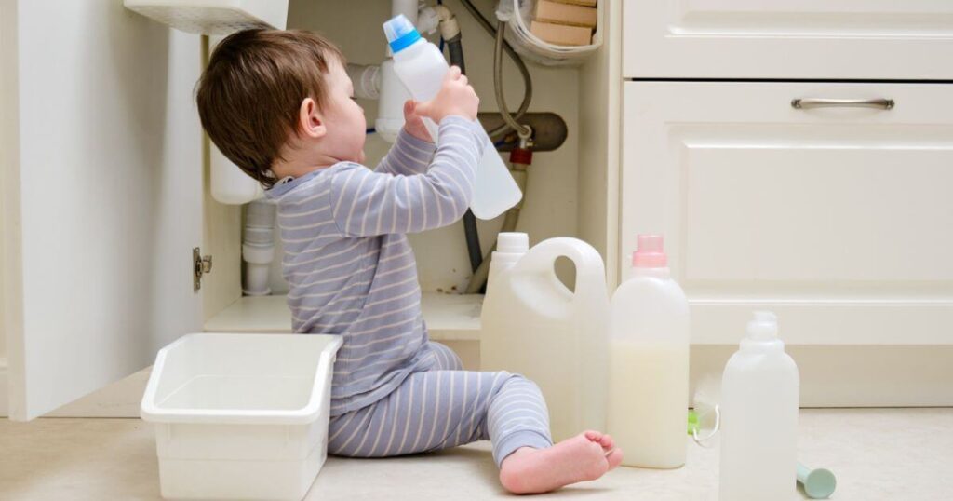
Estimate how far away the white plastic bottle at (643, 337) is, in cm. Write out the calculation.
Opposite edges: (650, 234), (648, 468)
Real span ≈ 26.9 cm
Span in the image = √((650 − 648)² + (468 − 234)²) = 234 px
Focal length ≈ 1030 px
Distance = focal length × real span / span in the image = 1030 × 26.9 / 234 = 118.4 cm
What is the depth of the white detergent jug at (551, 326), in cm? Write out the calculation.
Opposite edges: (561, 236), (558, 441)
Real span ≈ 25.7 cm
Span in the image = √((561 − 558)² + (441 − 236)²) = 205 px
Distance = focal length × real span / span in the image = 1030 × 25.7 / 205 = 129.1 cm
